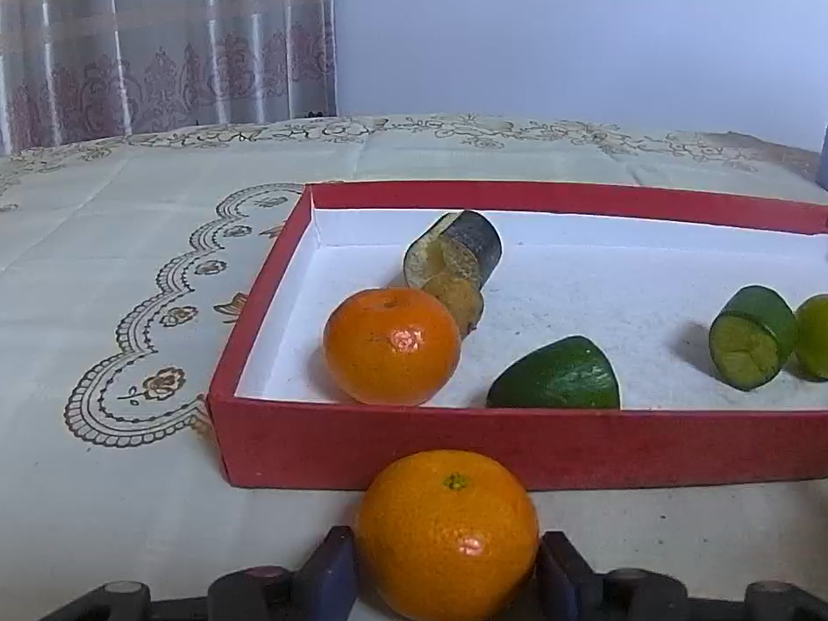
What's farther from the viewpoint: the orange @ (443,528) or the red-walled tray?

The red-walled tray.

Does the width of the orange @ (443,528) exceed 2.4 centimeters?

Yes.

